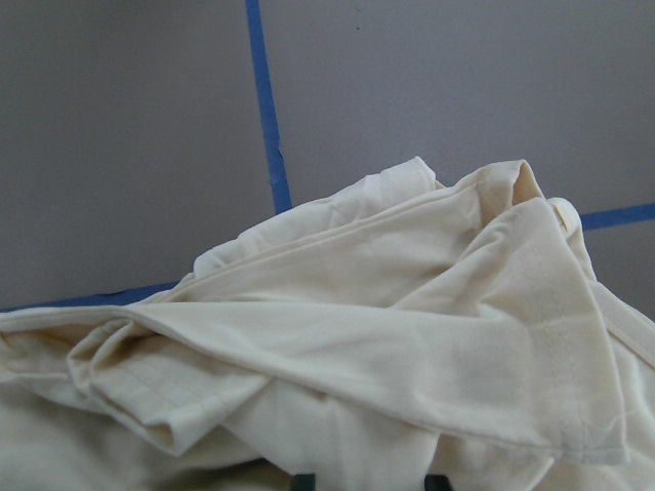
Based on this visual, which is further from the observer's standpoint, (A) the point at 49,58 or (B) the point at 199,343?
(A) the point at 49,58

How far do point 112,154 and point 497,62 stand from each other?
26.2 centimetres

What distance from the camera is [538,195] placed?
0.22m

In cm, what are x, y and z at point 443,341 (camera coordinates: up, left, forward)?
(-3.6, -4.4, 17.9)

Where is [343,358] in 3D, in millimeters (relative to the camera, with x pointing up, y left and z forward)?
(-43, -6, 181)

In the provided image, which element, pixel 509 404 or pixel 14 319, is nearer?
pixel 509 404

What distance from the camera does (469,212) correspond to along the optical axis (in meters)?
0.23

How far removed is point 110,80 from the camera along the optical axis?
13.08 inches

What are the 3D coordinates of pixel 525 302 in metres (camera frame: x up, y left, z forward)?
(-0.022, -0.075, 0.180)

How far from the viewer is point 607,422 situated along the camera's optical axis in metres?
0.15

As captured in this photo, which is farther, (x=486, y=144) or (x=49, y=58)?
(x=49, y=58)

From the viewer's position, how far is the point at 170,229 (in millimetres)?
271

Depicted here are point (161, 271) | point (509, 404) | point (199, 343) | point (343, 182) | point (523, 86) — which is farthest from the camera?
point (523, 86)

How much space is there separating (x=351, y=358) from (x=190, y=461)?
0.08m

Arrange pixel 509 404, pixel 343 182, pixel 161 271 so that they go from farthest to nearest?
pixel 343 182, pixel 161 271, pixel 509 404

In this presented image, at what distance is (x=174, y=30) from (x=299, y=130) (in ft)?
0.47

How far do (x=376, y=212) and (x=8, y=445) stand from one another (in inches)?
7.45

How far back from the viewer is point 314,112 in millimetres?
309

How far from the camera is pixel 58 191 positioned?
0.942ft

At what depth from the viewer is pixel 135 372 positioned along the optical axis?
19.2 cm

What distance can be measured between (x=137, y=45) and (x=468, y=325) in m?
0.31

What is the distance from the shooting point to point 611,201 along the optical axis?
0.27m

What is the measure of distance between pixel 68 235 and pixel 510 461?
9.88 inches
